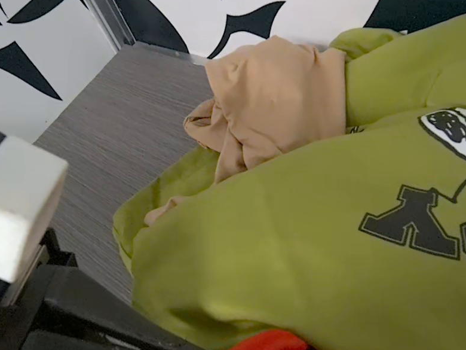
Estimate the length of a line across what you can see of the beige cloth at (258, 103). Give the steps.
Physical size ≈ 16.7 cm
Endpoints: (186, 132), (343, 71)
Size in the image = √((343 - 186)² + (132 - 71)²) = 168 px
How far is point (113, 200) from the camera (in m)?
0.476
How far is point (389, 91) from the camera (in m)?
0.337
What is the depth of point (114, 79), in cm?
61.3
